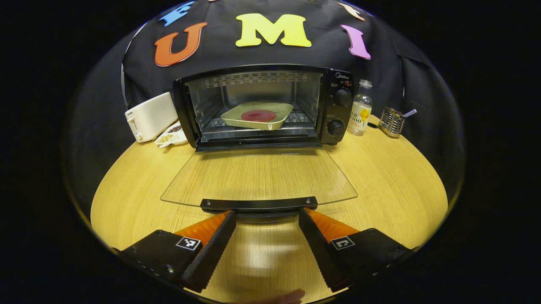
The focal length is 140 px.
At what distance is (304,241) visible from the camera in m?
0.133

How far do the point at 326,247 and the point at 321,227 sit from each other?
0.032 metres

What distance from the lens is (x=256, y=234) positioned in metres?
0.146

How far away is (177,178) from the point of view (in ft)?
0.747

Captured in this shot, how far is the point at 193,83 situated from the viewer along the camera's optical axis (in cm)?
18.1

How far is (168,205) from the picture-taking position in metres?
0.172

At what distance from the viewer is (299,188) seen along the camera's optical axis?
207 millimetres

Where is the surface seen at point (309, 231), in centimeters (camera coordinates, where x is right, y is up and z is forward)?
(3.7, -8.0, 10.2)

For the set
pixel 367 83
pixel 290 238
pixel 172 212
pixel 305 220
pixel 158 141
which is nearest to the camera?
pixel 305 220

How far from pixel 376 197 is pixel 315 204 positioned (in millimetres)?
137

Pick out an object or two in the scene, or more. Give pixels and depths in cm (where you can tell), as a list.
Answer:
- wire holder (392, 121)
- white toaster (150, 117)
- black electric oven (334, 105): 20.6 cm
- pale tray (236, 120)
- clear bottle (361, 108)

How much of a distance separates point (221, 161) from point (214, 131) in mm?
82

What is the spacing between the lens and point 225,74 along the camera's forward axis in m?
0.169

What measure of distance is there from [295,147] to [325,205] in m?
0.148

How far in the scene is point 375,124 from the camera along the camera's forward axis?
426 mm

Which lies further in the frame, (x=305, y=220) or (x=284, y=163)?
(x=284, y=163)

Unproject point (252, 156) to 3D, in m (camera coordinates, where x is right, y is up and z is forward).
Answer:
(-0.033, -0.002, 0.282)

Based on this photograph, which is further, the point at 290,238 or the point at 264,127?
the point at 264,127
